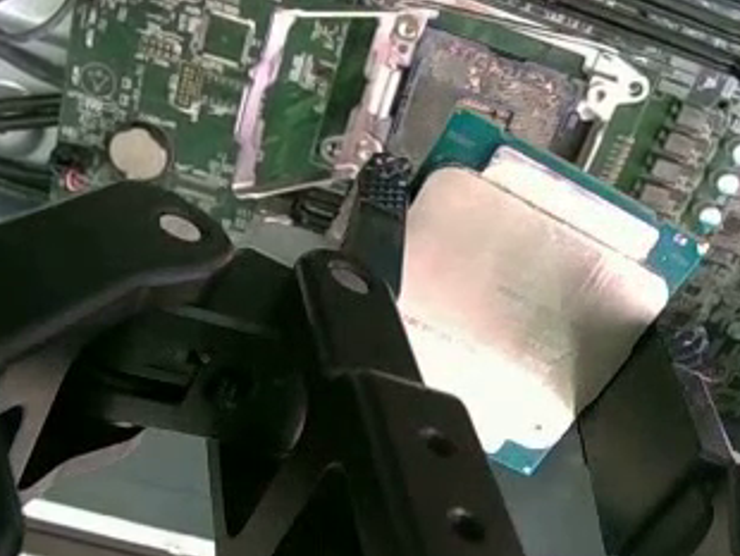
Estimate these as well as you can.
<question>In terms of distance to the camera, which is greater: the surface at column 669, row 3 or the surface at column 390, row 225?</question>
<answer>the surface at column 669, row 3</answer>
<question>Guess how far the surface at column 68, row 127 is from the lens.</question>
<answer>0.355 m</answer>
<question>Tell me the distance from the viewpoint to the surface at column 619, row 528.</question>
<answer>0.132 m</answer>
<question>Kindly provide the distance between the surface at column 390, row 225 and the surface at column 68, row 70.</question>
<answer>0.244 m</answer>
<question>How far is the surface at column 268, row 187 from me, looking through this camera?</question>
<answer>0.353 m</answer>
